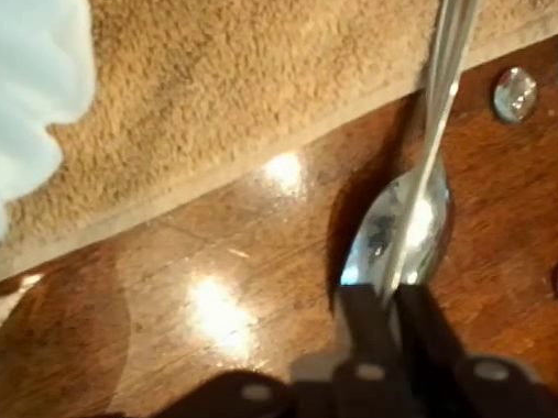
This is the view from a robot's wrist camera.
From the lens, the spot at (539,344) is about 13 in away.
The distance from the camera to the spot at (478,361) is 5 in.
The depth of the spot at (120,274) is 9 in.
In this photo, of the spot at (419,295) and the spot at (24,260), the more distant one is the spot at (24,260).
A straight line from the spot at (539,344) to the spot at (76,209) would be 8 in long.
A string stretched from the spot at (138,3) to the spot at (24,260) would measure 3 in.
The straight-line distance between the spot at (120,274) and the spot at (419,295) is 4 in.
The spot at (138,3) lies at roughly 9 in from the camera.
